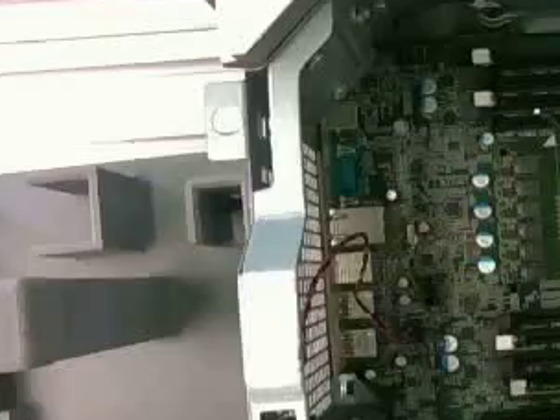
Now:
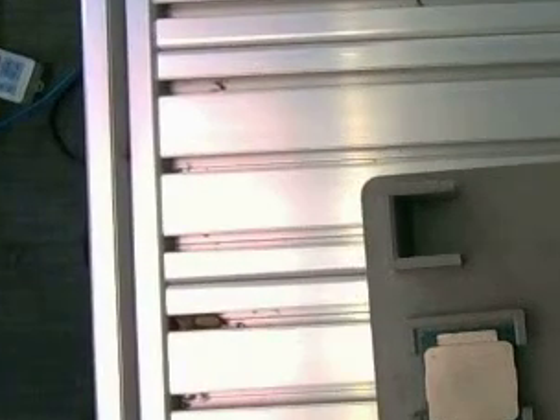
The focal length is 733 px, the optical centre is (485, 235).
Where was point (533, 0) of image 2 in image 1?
[40, 10]
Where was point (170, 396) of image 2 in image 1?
out of view
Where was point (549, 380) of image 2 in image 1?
[43, 383]
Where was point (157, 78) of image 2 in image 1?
out of view
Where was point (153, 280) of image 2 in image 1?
out of view
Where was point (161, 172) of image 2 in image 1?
out of view
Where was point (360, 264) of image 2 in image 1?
out of view
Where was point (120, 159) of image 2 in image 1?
out of view
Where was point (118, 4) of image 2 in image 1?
out of view
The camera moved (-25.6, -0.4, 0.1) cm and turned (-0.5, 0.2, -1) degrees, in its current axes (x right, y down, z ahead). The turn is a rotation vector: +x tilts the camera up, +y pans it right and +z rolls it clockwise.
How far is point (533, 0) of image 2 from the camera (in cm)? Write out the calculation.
Same point in image 1: (40, 10)
Lens distortion: too large to triangulate
Depth by eye ≈ 37.4 cm
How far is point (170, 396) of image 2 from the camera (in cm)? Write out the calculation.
Same point in image 1: out of view, so can't triangulate
Depth by eye ≈ 36.8 cm
